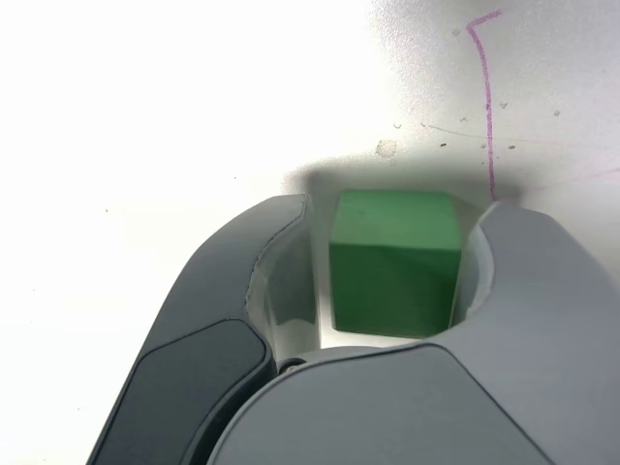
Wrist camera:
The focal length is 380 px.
| the spot at pixel x=420, y=254 ↔ the small green matte cube @ x=391, y=262 distance (cm) | 1 |
| farther of the small green matte cube @ x=391, y=262 and the spot at pixel x=499, y=298 | small green matte cube @ x=391, y=262 |
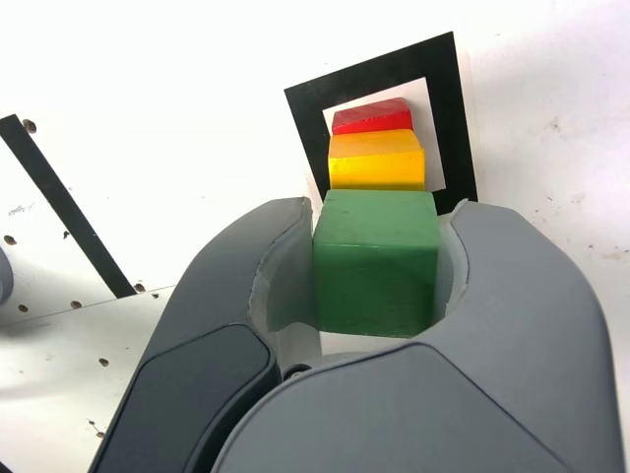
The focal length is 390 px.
| the spot at pixel x=26, y=130 ↔ the green cube @ x=376, y=261 distance (cm) | 26 |
| farther of the spot at pixel x=143, y=265 and the green cube @ x=376, y=261 | spot at pixel x=143, y=265 |
